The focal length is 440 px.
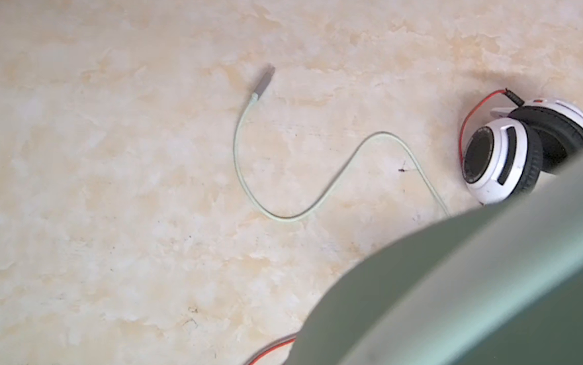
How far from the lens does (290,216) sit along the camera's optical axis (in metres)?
0.532

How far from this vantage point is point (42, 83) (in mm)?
526

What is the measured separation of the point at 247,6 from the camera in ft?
1.946

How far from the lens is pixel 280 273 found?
51.5 centimetres

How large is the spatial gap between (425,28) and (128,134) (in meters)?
0.428

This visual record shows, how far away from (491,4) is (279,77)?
1.128 feet

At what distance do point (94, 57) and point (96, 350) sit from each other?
32.2 cm

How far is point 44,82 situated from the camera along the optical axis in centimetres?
52.6

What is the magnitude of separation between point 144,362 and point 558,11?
72.2 centimetres

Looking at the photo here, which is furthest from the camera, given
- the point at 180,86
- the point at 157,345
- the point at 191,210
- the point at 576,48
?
the point at 576,48

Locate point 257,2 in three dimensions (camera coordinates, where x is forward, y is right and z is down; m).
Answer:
(0.597, -0.048, -0.234)

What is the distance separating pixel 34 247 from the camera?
0.482 meters

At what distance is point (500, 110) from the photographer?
605 millimetres

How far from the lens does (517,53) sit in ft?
2.093

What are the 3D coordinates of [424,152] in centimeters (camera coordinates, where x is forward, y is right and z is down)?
(57.9, 17.1, -3.9)

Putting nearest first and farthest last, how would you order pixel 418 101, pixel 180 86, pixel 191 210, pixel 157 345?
pixel 157 345 → pixel 191 210 → pixel 180 86 → pixel 418 101

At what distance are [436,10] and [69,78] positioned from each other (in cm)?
50.8

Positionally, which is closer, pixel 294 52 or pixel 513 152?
pixel 513 152

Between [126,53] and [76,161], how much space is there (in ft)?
0.468

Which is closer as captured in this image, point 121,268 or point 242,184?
point 121,268

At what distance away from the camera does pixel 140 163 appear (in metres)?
0.521

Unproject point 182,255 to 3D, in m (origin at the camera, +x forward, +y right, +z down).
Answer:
(0.504, -0.124, 0.074)

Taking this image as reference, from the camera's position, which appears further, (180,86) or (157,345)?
(180,86)
